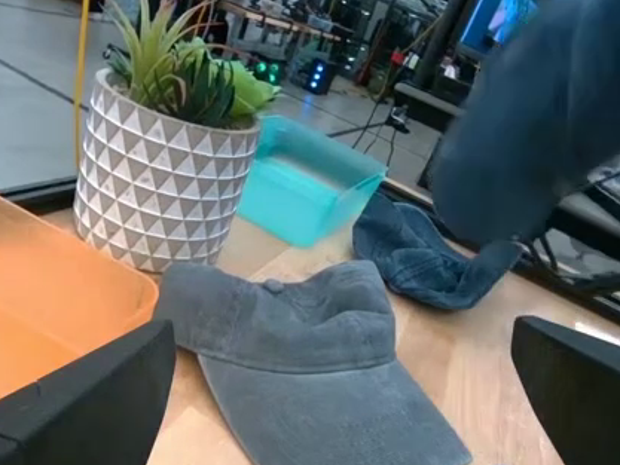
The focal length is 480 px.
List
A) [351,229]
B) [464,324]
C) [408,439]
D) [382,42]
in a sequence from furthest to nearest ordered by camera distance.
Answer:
[382,42]
[351,229]
[464,324]
[408,439]

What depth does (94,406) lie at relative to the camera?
2.80 inches

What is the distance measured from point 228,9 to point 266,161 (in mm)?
4620

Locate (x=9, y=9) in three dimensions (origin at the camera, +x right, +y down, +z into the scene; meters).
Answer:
(-3.008, -2.232, 4.745)

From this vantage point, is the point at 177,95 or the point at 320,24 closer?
the point at 177,95

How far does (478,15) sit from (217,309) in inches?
40.54

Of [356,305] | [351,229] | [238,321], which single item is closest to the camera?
[238,321]

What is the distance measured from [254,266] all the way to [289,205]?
0.288 feet

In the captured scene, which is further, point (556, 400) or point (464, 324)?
point (464, 324)

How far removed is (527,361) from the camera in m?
0.10

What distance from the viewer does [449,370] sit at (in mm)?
415

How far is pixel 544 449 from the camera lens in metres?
0.37

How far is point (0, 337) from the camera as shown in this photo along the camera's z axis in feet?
0.86

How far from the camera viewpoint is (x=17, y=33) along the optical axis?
4129 mm

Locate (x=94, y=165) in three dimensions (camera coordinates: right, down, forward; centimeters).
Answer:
(-15.8, -4.9, 34.7)

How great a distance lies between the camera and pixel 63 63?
3.87 metres

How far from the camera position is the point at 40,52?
388.2 centimetres

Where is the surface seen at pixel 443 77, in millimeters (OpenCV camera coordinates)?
(317, -366, 1164)

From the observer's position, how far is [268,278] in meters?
0.44

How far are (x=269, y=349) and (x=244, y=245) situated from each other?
202 millimetres

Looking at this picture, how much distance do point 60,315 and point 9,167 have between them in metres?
2.27

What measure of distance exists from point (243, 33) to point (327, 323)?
5.26 metres

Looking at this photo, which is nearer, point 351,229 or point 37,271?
point 37,271
